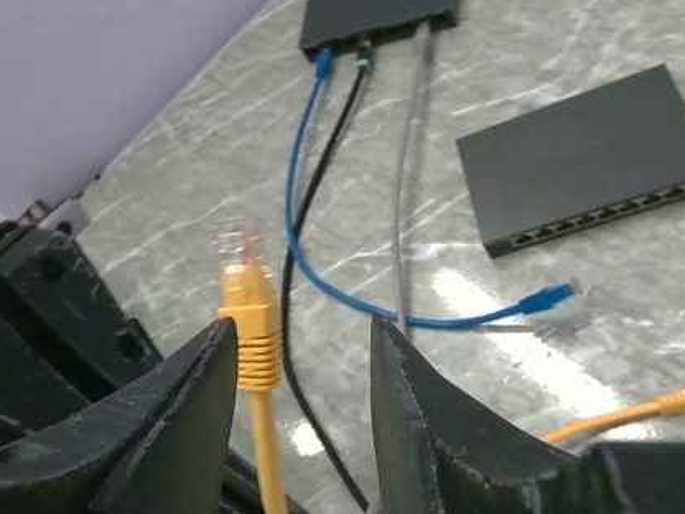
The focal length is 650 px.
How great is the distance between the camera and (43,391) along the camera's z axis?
0.579ft

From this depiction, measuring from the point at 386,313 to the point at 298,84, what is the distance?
28.7 cm

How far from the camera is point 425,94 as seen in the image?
58.7 centimetres

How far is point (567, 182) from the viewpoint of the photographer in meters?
0.462

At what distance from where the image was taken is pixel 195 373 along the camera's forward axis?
0.346ft

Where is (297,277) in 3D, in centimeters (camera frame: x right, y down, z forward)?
(-3.9, 1.8, 55.7)

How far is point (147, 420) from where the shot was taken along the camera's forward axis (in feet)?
0.281

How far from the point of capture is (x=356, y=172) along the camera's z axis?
1.907ft

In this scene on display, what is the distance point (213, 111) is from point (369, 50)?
190 millimetres

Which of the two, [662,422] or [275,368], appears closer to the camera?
[275,368]

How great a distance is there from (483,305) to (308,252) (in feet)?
0.537

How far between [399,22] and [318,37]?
0.087 m

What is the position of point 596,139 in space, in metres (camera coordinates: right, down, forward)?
(0.182, -0.084, 0.467)

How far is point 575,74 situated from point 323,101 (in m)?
0.235

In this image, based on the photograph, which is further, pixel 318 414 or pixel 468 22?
pixel 468 22

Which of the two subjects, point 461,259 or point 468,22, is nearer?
point 461,259

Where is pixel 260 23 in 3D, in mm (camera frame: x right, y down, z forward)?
(-94, -268, 741)

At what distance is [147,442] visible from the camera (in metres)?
0.079

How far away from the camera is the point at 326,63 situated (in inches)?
25.24

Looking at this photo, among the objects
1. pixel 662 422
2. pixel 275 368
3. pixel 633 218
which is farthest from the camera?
pixel 633 218

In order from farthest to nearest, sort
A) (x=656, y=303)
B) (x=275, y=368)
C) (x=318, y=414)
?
1. (x=318, y=414)
2. (x=656, y=303)
3. (x=275, y=368)

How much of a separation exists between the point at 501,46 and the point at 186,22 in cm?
38.1

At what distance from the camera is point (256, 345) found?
161 millimetres
